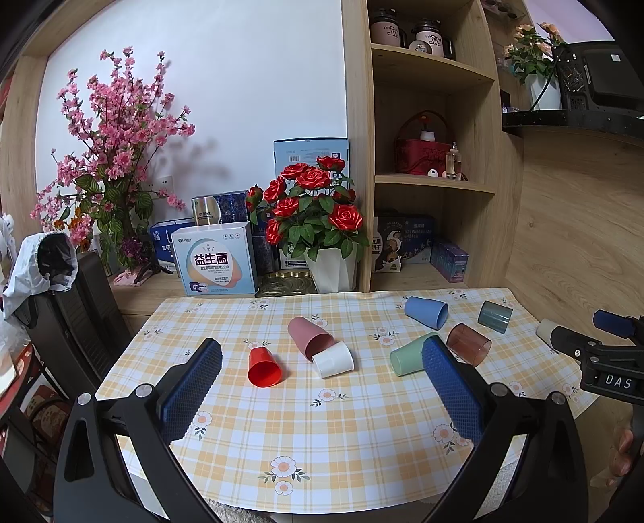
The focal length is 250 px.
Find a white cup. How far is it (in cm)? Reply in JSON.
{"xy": [336, 360], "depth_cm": 44.2}
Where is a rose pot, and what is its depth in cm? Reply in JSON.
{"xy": [334, 274], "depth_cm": 71.4}
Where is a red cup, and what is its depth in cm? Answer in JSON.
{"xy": [265, 373], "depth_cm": 45.8}
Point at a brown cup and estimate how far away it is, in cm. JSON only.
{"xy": [466, 342], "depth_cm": 45.1}
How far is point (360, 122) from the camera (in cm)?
61.9
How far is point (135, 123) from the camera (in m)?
0.598
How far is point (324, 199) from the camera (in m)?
0.556
